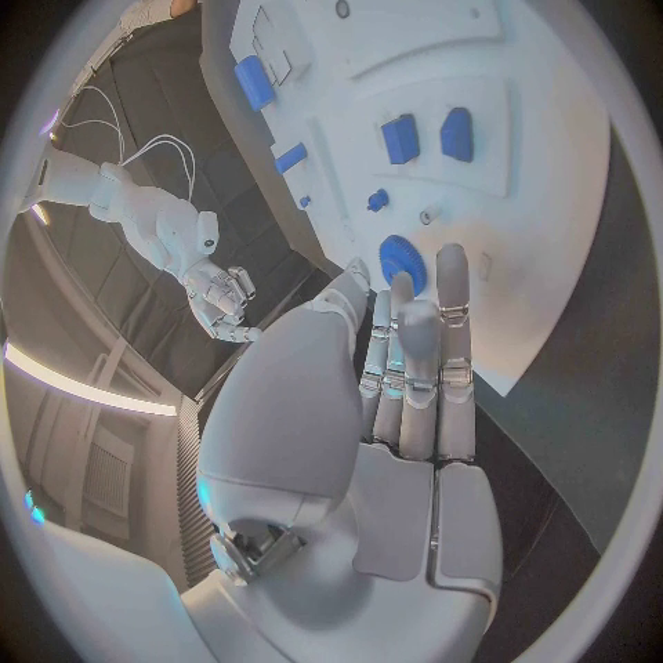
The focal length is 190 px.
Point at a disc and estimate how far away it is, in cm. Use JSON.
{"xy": [404, 264], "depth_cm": 16.9}
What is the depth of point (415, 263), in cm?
16.1
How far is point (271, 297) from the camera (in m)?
1.38
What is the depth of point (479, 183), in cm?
7.4
